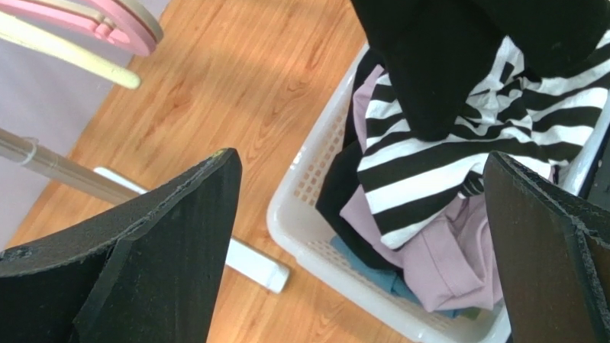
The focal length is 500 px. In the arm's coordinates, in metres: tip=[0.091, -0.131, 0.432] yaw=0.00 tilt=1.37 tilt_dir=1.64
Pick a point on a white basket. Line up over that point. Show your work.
White basket: pixel (467, 340)
Going straight down, the gripper lands at: (503, 303)
Gap right in the picture ≈ -0.024 m
Gap up in the picture ≈ -0.037 m
Picture right, in the arm's axes = (cos(yaw), sin(yaw)) = (cos(0.00), sin(0.00)) = (1.000, 0.000)
Picture up, in the arm's axes = (-sin(yaw), cos(yaw)) = (0.000, 1.000)
Move = gap right × picture right + gap up × picture up = -0.024 × (1.000, 0.000) + (-0.037) × (0.000, 1.000) = (-0.024, -0.037) m
New position = tip + move = (0.091, -0.131) + (-0.024, -0.037) = (0.067, -0.168) m
Distance to move = √((-0.024)² + (-0.037)²) = 0.044 m
Lined up before the move (within 0.02 m)? 0.044 ≥ 0.02, so no
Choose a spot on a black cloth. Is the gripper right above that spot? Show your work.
Black cloth: pixel (342, 183)
Going straight down, the gripper lands at: (503, 303)
Gap right in the picture ≈ -0.133 m
Gap up in the picture ≈ 0.105 m
Picture right, in the arm's axes = (cos(yaw), sin(yaw)) = (cos(0.00), sin(0.00)) = (1.000, 0.000)
Picture up, in the arm's axes = (-sin(yaw), cos(yaw)) = (0.000, 1.000)
Move = gap right × picture right + gap up × picture up = -0.133 × (1.000, 0.000) + 0.105 × (0.000, 1.000) = (-0.133, 0.105) m
New position = tip + move = (0.091, -0.131) + (-0.133, 0.105) = (-0.042, -0.026) m
Distance to move = √((-0.133)² + 0.105²) = 0.169 m
Lined up (within 0.02 m)? 0.169 ≥ 0.02, so no
